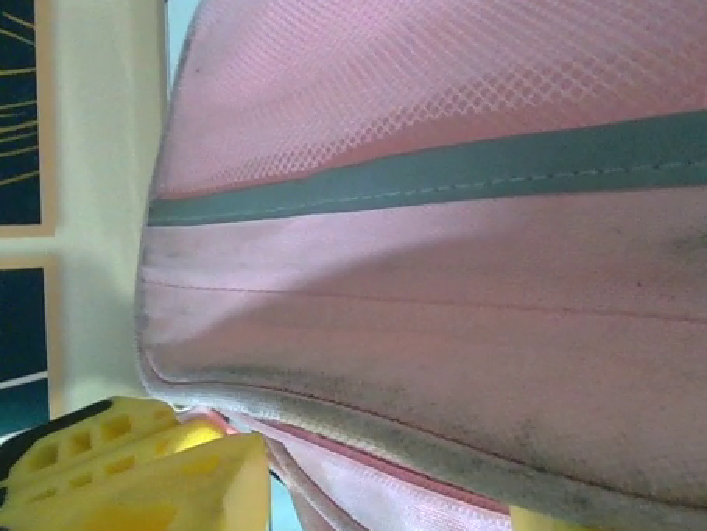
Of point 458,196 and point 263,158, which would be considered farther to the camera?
point 263,158

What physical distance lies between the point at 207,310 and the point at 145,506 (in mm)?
98

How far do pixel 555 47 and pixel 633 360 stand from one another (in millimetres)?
52

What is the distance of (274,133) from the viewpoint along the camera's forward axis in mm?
161

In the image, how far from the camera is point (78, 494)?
2.93 inches

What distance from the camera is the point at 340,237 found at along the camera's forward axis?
131 millimetres

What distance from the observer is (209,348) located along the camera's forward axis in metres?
0.16

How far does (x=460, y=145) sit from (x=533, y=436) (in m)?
0.05

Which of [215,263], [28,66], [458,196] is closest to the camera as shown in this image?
[458,196]

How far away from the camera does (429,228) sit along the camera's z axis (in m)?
0.11

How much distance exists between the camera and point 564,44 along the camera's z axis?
0.310 feet

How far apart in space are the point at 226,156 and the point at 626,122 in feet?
0.40

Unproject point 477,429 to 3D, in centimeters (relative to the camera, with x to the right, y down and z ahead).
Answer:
(1.7, 2.2, 8.5)

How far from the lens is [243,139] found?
0.17 m

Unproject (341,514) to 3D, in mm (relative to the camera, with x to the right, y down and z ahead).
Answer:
(-3, 61, 153)

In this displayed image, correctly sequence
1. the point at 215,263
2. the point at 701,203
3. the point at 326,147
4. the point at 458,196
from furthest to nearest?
the point at 215,263 → the point at 326,147 → the point at 458,196 → the point at 701,203

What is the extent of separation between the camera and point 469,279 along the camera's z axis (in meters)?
0.10

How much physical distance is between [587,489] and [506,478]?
1.0 centimetres

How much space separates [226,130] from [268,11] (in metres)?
0.04

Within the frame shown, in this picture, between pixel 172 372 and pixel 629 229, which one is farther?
pixel 172 372

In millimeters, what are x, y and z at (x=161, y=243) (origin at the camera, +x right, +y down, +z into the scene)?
(-61, -7, 198)

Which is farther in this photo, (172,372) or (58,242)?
(58,242)

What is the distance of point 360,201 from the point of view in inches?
5.02
